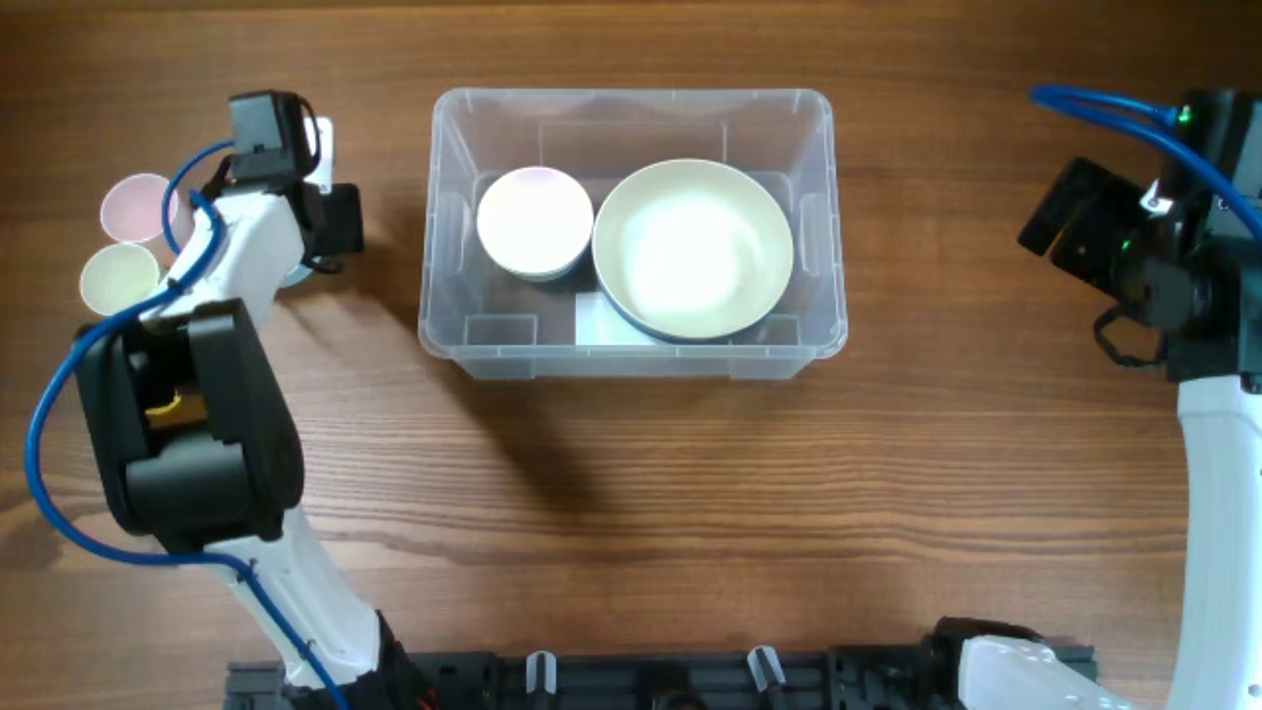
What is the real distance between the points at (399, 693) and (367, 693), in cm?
4.0
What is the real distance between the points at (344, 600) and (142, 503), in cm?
19.8
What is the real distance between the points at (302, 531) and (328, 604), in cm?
6.4
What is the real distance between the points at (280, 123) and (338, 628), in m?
0.402
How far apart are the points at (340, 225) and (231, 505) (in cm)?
41.4
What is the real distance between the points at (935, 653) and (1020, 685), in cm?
11.9
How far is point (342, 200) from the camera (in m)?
0.857
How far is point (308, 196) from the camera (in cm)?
69.8
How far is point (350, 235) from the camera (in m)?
0.861
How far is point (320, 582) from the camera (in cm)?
61.6
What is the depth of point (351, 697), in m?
0.678
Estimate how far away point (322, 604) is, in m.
0.614
